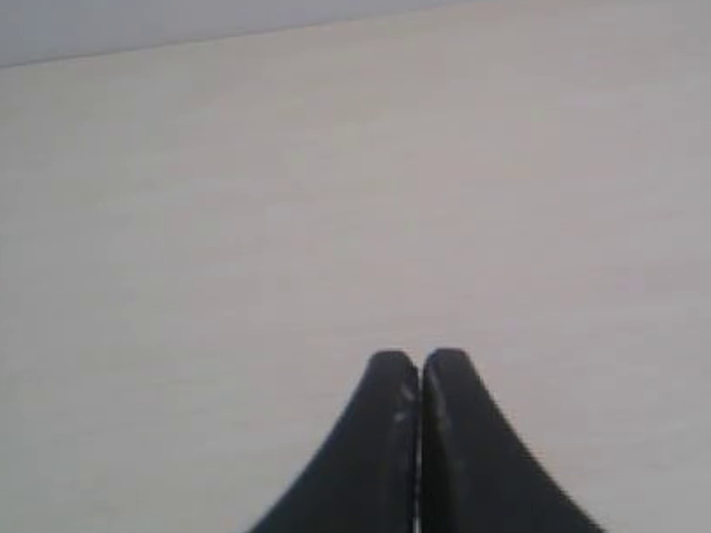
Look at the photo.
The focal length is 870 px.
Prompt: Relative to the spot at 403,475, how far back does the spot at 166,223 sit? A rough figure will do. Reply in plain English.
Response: That's about 40 cm.

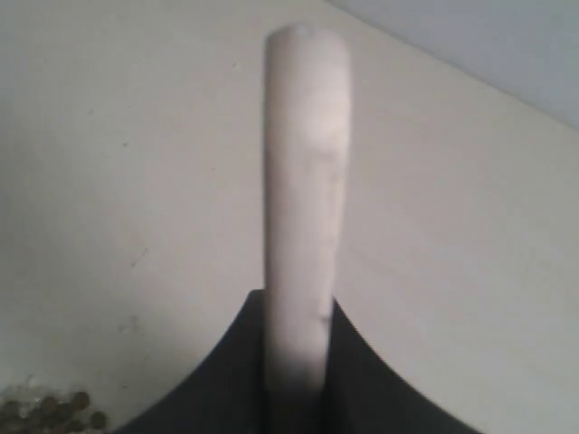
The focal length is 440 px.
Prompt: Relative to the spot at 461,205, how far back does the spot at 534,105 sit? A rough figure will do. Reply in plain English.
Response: That's about 6 cm.

